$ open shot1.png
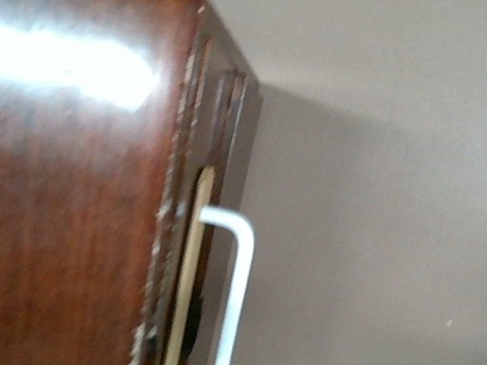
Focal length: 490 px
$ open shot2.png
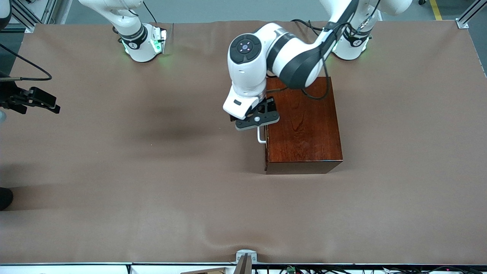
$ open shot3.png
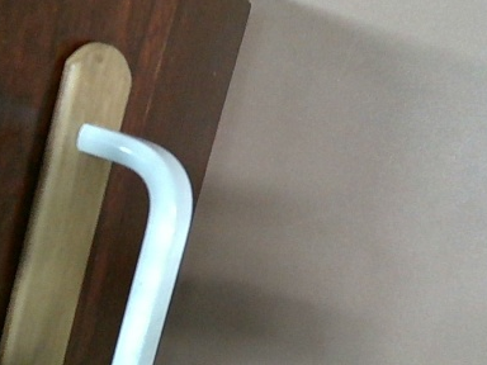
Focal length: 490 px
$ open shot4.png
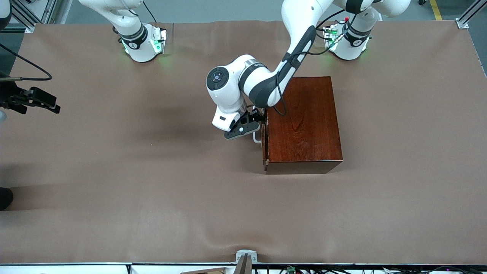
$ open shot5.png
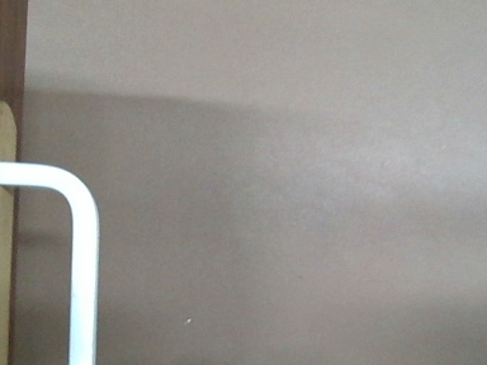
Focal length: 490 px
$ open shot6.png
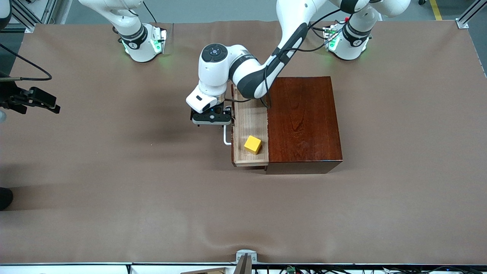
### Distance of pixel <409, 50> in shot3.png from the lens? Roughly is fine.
0.25 m

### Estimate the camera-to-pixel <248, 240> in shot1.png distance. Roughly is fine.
0.26 m

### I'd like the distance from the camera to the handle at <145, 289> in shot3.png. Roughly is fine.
0.13 m

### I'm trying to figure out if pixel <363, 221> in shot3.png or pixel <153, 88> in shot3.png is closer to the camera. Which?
pixel <153, 88> in shot3.png

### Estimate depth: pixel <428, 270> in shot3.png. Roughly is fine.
0.25 m

